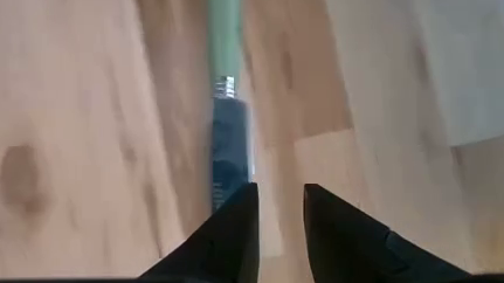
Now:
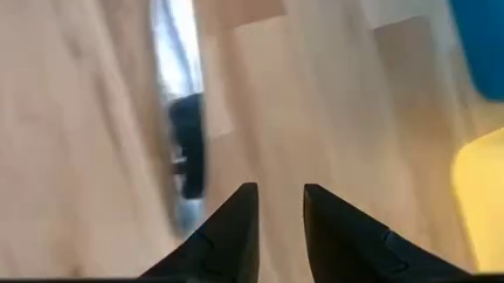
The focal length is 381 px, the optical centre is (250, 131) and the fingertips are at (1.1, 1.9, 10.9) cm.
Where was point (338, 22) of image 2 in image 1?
[412, 138]
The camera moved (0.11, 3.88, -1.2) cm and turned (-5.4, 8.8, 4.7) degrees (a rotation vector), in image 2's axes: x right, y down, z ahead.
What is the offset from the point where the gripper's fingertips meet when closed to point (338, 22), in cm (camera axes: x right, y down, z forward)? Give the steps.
Same point in image 1: (412, 138)
Lens distortion: small
With the camera's turn undone = (412, 138) rotated by (5.4, -8.8, -4.7) degrees = (346, 92)
Disparity in y = 92 - 22 = 70 px
Pixels from centre = 92 - 131 = -39 px
Depth = (focal length × move down - pixels from centre × move ahead) / disparity = (381 × 3.88 - (-39) × (-1.2)) / 70 = (1478.28 - 46.8) / 70 = 1431.48 / 70 = 20.4 cm
Right of the camera = (x - centre x) × depth / focal length = (338 - 250) × 20.4 / 381 = 4.7 cm
Down from the camera = (y - centre y) × depth / focal length = (22 - 131) × 20.4 / 381 = -5.8 cm
From the fingertips = (right, down, depth) - fingertips = (4.7, -5.8, 20.4) - (1.1, 1.9, 10.9) = (3.6, -7.7, 9.5) cm
Between the fingers? no
